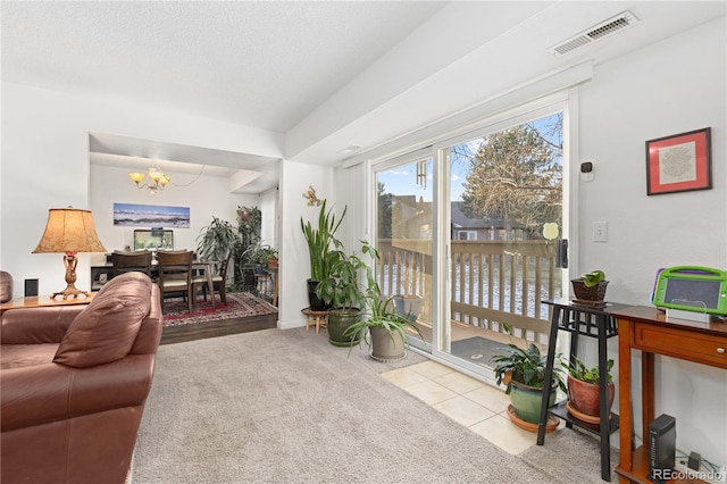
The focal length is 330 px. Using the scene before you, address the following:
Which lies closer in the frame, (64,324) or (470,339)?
(64,324)

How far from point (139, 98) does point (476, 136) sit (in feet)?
10.7

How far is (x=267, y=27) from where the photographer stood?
2207 mm

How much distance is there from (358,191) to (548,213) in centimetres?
238

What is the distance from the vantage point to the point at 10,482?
1247 millimetres

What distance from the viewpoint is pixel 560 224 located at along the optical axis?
223 cm

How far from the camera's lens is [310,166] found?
180 inches

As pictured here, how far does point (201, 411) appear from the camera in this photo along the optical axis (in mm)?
2189

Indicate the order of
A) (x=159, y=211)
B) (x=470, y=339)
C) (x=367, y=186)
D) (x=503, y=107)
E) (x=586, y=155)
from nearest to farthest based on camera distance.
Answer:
(x=586, y=155) < (x=503, y=107) < (x=470, y=339) < (x=367, y=186) < (x=159, y=211)

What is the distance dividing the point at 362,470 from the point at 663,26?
258 cm

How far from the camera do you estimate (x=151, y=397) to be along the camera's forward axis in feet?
7.79

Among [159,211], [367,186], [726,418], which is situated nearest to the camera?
[726,418]

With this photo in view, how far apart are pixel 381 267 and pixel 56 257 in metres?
3.22

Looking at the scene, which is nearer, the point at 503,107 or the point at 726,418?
the point at 726,418

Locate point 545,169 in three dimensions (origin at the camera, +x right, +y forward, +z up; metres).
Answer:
(1.29, 2.37, 0.51)

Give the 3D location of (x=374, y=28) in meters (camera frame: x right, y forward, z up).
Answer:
(0.07, 2.22, 1.41)

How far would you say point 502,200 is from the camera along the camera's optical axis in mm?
2627

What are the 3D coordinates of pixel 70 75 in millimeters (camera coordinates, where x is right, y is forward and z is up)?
(-2510, 2871, 1428)

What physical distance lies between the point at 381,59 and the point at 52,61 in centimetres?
260

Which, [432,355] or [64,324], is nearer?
[64,324]

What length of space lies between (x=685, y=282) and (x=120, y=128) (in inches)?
179

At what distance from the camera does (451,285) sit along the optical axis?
3139 mm

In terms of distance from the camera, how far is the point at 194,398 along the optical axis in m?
2.38
